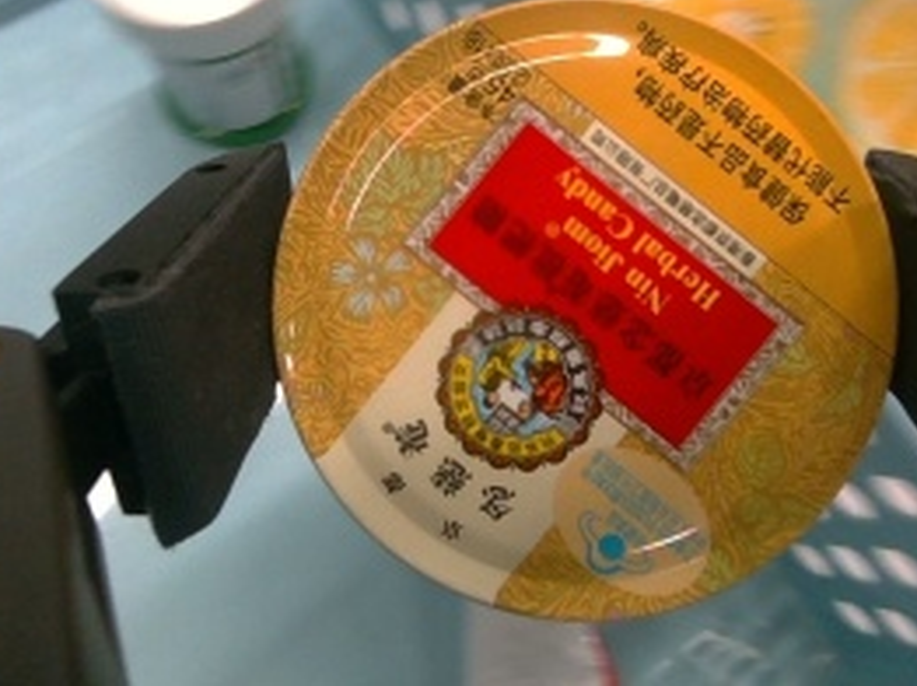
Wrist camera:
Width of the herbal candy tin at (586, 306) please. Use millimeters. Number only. 62
